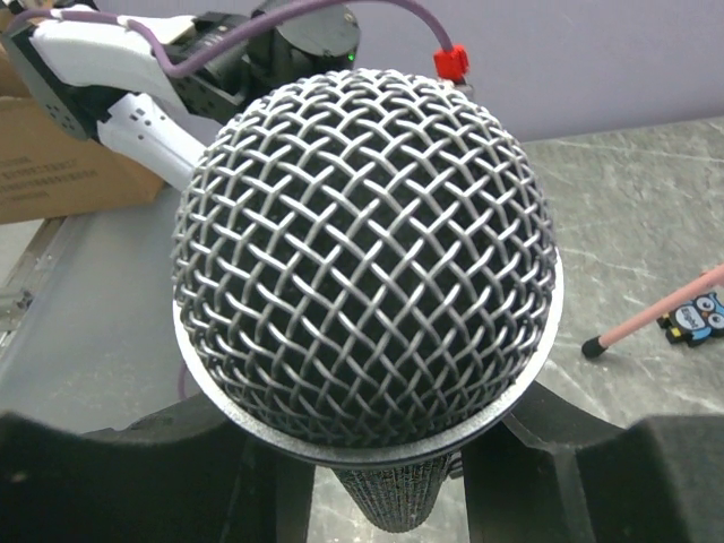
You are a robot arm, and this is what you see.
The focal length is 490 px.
Give me the depth of pixel column 39, row 224. In cm, please.
96.6 centimetres
Give me the depth of pixel column 592, row 260. In cm, please.
60.5 centimetres
Give me the depth of pixel column 300, row 326. In cm, please.
6.1 centimetres
Give me the depth of pixel column 129, row 465. In cm, please.
5.0 centimetres
Give me the depth of pixel column 470, row 253. In cm, please.
6.1 centimetres
Give me the depth of pixel column 708, row 230. In cm, please.
58.8 centimetres
Camera-to-pixel column 76, row 343 range? In cm, please.
74.3 centimetres
